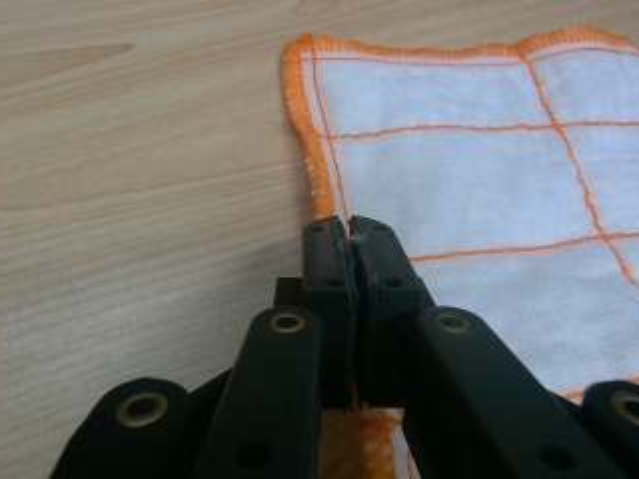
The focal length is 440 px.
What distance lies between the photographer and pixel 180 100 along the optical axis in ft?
0.469

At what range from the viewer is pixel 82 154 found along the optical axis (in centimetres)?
12.8

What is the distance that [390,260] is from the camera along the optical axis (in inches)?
3.43

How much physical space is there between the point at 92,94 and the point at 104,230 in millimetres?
52

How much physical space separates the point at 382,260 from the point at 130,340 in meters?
0.065

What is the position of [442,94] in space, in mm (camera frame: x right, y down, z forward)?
(45, -53, 161)

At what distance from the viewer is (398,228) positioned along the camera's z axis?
12.5 cm

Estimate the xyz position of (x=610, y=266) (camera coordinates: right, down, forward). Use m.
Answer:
(0.089, 0.008, 0.135)

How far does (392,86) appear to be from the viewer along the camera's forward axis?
0.160m

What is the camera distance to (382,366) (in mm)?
81

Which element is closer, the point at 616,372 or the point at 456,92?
the point at 616,372

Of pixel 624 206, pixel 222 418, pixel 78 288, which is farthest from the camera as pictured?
pixel 624 206

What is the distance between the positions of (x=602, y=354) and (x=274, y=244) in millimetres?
95

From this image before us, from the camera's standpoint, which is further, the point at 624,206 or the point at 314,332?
the point at 624,206

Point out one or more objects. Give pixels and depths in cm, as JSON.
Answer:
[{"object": "orange grid", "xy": [520, 188], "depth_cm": 14.5}]

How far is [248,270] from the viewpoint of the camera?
0.118m

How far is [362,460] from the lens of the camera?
0.274ft
